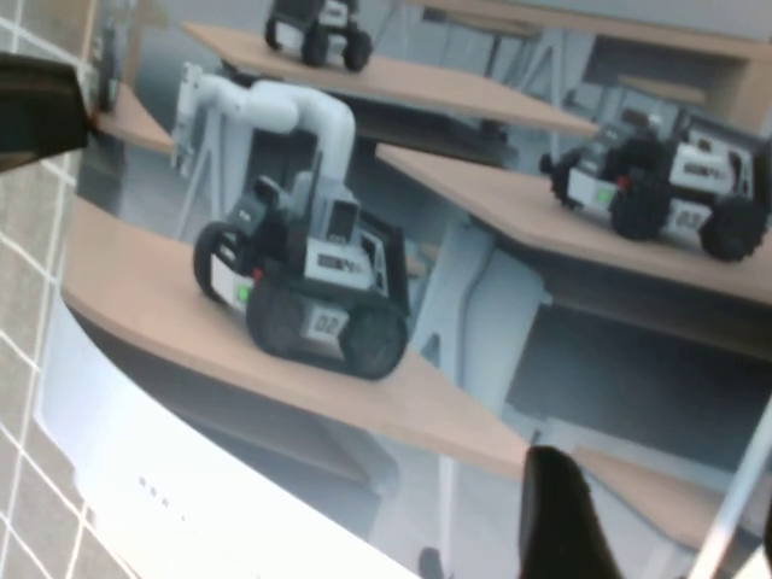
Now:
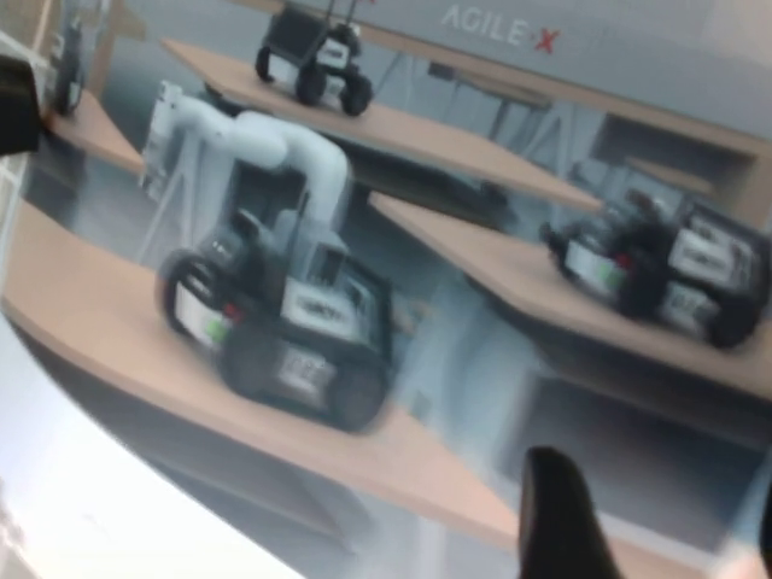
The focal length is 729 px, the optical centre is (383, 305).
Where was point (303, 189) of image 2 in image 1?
[316, 150]
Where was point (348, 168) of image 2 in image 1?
[355, 123]
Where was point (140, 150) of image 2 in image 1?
[170, 132]
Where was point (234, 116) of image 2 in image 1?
[249, 87]
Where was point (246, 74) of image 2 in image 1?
[257, 44]
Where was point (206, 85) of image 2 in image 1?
[223, 60]
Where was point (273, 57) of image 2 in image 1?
[280, 24]
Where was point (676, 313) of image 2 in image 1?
[680, 230]
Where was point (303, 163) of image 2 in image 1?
[313, 124]
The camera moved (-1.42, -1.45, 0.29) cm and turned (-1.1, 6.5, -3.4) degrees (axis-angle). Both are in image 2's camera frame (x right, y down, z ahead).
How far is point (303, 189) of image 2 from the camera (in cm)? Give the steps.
Same point in image 1: (316, 150)
Lens distortion: small
Without the rotation = (316, 150) rotated by (1.1, -6.5, 3.4) degrees = (241, 126)
Disparity in y = 126 - 189 = -63 px
Pixels from centre = 126 - 305 = -179 px
Depth = (focal length * move down - pixels from centre * move ahead) / disparity = (729 * (-1.45) - (-179) * 0.29) / (-63) = (-1057.05 - (-51.91)) / (-63) = -1005.14 / (-63) = 16.0 cm
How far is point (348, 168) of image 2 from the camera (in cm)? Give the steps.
Same point in image 1: (355, 123)
Lens distortion: small
Without the rotation = (355, 123) rotated by (1.1, -6.5, 3.4) degrees = (283, 102)
Disparity in y = 102 - 168 = -66 px
Pixels from centre = 102 - 305 = -203 px
Depth = (focal length * move down - pixels from centre * move ahead) / disparity = (729 * (-1.45) - (-203) * 0.29) / (-66) = (-1057.05 - (-58.87)) / (-66) = -998.18 / (-66) = 15.1 cm
